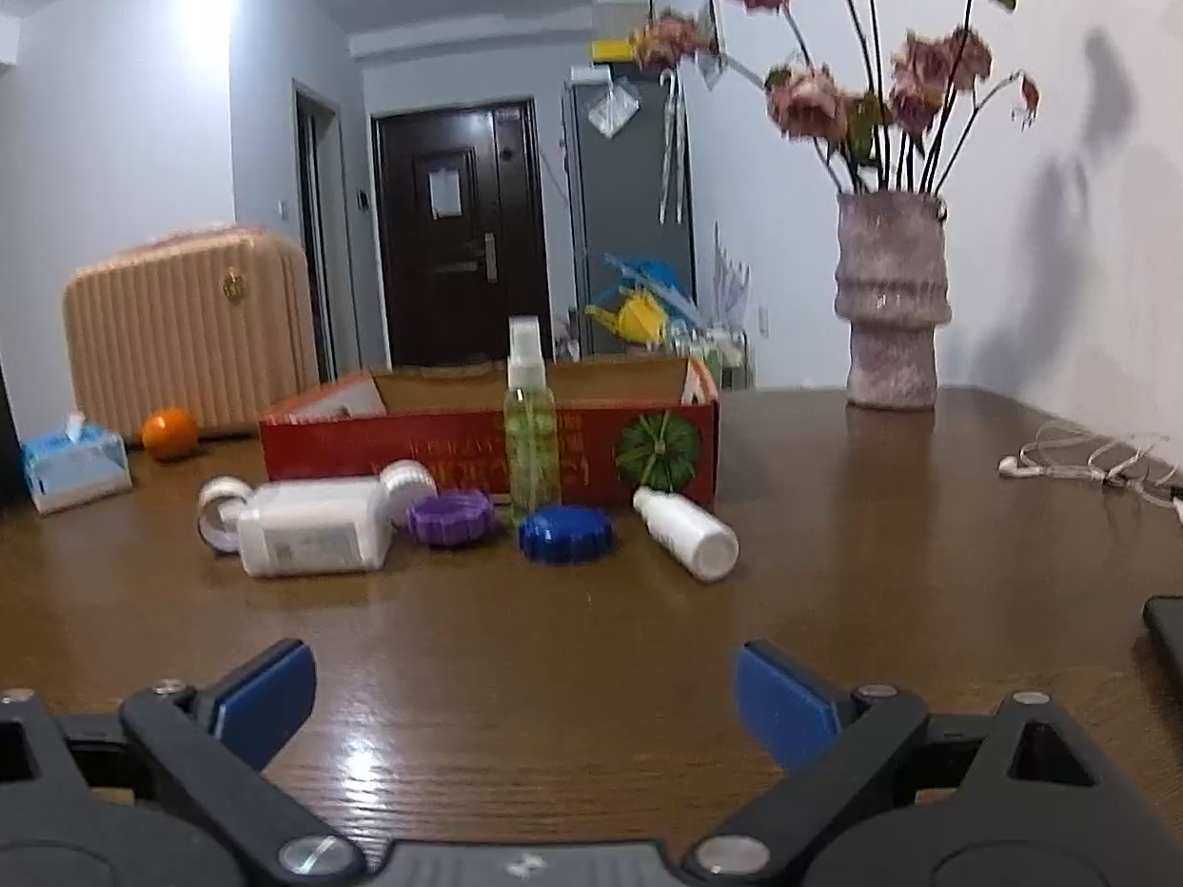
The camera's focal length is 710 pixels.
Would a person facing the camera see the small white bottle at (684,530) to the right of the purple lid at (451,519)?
no
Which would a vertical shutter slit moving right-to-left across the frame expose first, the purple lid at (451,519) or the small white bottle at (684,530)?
the small white bottle
